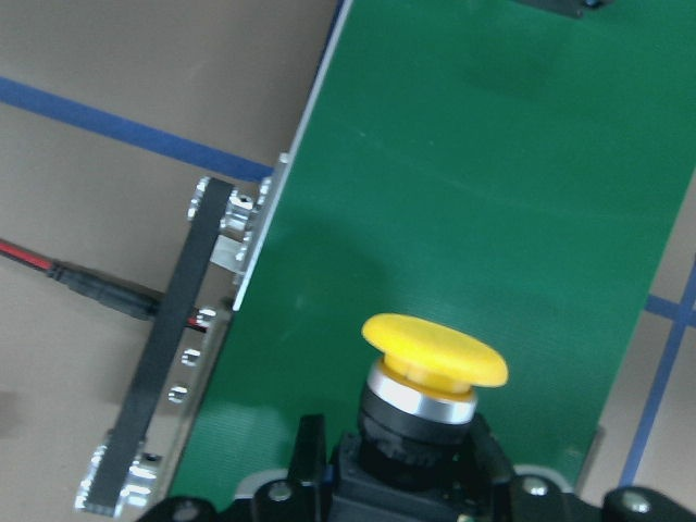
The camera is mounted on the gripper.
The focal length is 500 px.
From one end to the other, the yellow button is roughly 4.0 centimeters.
